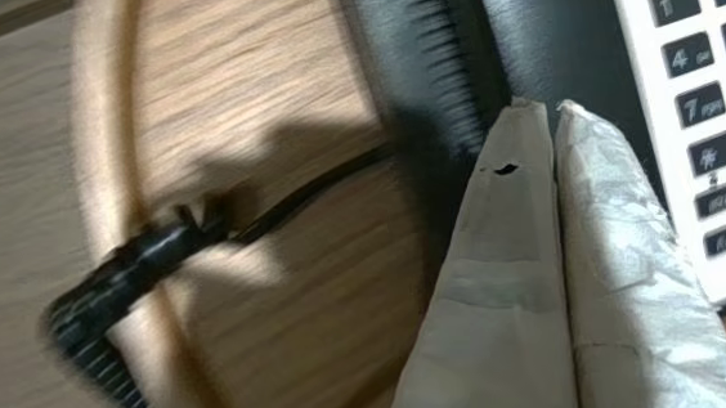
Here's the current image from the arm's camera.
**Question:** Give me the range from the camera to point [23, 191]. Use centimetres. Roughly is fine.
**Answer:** Estimated at 84 centimetres.

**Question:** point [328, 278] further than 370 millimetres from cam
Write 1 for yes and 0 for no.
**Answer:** 0

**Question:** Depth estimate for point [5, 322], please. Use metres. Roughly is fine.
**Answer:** Depth: 0.84 metres.

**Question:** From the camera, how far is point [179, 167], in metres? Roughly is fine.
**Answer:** The depth is 0.26 metres.

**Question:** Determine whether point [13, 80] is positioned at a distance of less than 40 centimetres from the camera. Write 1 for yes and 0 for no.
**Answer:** 0

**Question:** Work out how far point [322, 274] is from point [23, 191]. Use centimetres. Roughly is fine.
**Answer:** About 65 centimetres apart.

